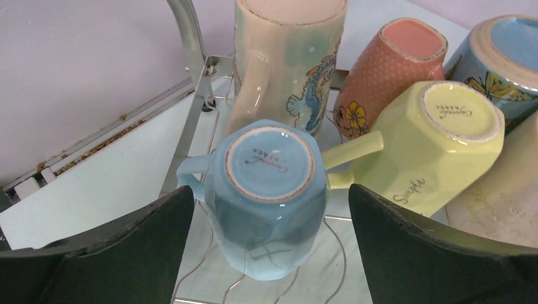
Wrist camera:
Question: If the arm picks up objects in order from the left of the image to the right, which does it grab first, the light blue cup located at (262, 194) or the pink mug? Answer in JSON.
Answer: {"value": "the light blue cup"}

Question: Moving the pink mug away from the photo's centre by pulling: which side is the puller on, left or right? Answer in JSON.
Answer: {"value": "right"}

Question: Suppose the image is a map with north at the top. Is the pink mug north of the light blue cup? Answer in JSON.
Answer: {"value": "yes"}

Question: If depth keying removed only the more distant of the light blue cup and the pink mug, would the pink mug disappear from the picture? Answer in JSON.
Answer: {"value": "yes"}

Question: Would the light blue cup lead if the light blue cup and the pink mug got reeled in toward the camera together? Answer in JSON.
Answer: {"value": "yes"}

